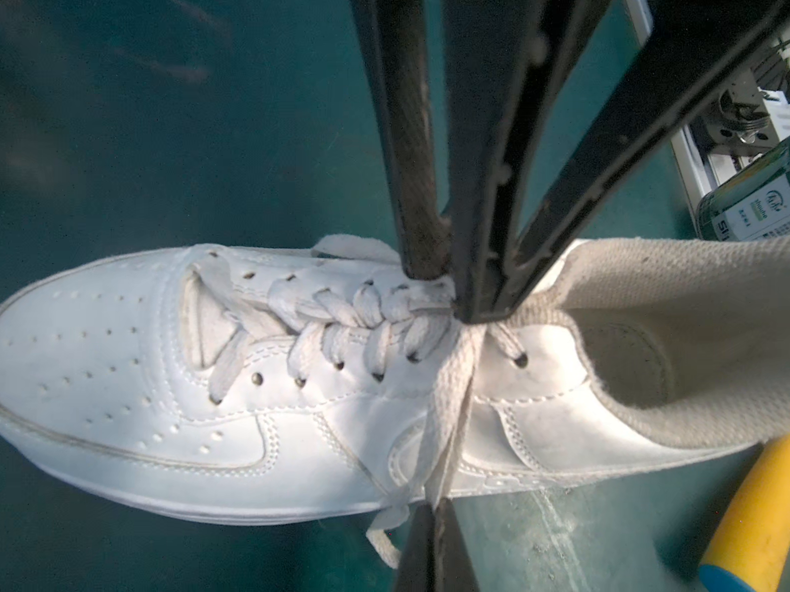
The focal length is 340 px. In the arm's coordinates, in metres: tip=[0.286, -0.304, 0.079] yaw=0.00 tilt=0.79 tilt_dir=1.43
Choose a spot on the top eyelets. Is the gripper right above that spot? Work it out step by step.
Top eyelets: pixel (520, 360)
Going straight down, the gripper lands at: (409, 486)
Offset right in the picture: about 0.018 m
Offset up in the picture: about 0.035 m
Picture right, in the arm's axes = (cos(yaw), sin(yaw)) = (cos(0.00), sin(0.00)) = (1.000, 0.000)
Picture up, in the arm's axes = (-sin(yaw), cos(yaw)) = (0.000, 1.000)
Move = offset right * picture right + offset up * picture up = 0.018 * (1.000, 0.000) + 0.035 * (0.000, 1.000) = (0.018, 0.035) m
New position = tip + move = (0.286, -0.304) + (0.018, 0.035) = (0.304, -0.269) m
Distance to move = sqrt(0.018^2 + 0.035^2) = 0.039 m
Lined up (within 0.02 m)? 0.039 >= 0.02, so no
